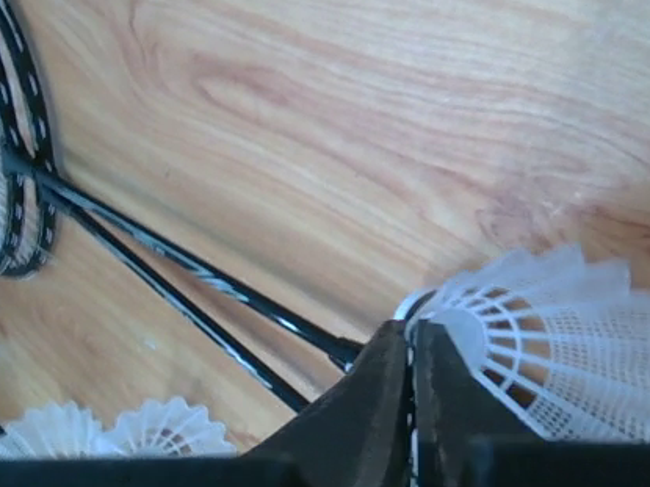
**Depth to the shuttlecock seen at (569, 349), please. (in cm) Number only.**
17

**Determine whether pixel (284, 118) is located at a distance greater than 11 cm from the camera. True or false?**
true

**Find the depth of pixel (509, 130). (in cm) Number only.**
17

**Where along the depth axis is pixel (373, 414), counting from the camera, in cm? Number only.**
9

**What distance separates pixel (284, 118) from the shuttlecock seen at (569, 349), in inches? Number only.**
5

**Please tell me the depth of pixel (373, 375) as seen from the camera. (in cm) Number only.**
11

